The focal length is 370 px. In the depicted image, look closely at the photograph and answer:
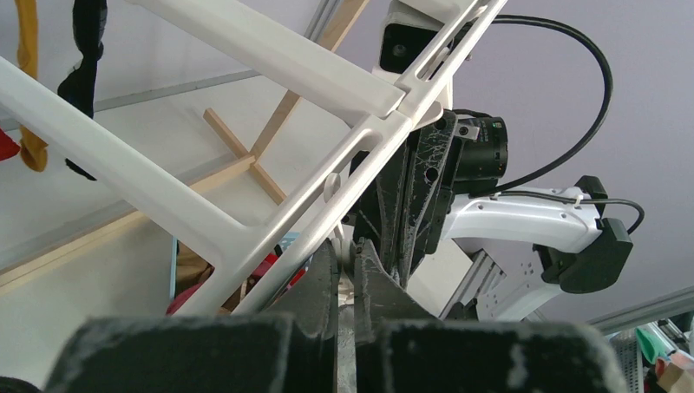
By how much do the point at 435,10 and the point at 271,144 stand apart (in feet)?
2.144

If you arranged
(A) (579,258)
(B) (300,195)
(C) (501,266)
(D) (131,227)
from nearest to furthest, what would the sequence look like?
(B) (300,195)
(A) (579,258)
(D) (131,227)
(C) (501,266)

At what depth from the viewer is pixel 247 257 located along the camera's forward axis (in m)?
0.123

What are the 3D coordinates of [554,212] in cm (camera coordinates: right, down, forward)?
(22.3, 1.7, 39.4)

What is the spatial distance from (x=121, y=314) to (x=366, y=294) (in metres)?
0.541

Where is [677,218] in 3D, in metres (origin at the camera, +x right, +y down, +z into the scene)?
(0.636, 0.042, 0.698)

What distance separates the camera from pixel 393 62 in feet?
0.801

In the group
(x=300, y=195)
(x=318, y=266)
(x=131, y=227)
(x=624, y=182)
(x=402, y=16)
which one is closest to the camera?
(x=318, y=266)

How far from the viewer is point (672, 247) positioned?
0.723 metres

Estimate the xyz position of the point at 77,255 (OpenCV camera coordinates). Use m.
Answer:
(-0.376, 0.082, 0.520)

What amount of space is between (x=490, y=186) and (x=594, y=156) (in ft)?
1.795

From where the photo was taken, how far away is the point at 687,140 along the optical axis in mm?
645

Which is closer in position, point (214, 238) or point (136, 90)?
point (214, 238)

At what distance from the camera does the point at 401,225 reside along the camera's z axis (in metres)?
0.233

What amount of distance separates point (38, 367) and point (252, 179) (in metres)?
0.427

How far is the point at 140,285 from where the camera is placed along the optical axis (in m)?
0.539

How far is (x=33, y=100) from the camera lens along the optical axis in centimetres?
15.4

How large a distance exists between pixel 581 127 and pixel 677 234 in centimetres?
27.8

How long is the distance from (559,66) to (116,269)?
0.845 metres

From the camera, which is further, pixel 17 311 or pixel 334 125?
pixel 334 125

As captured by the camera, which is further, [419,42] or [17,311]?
[17,311]

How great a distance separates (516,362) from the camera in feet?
0.102

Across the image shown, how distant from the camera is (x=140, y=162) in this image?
14.3cm
